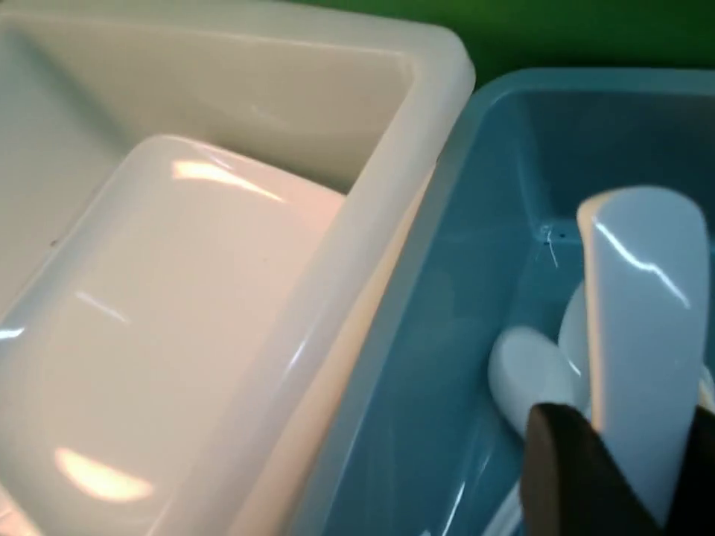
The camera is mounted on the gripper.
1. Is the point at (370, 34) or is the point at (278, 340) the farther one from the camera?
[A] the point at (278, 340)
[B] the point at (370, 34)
[B] the point at (370, 34)
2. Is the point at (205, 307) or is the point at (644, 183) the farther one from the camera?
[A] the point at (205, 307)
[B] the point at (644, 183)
[A] the point at (205, 307)
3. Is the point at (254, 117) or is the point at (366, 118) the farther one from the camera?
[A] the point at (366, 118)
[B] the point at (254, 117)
[B] the point at (254, 117)
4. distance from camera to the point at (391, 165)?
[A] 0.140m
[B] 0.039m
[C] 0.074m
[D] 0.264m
[D] 0.264m
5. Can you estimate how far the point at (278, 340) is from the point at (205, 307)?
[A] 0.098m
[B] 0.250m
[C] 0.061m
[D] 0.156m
[D] 0.156m
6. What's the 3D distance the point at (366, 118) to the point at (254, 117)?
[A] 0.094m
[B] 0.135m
[A] 0.094m
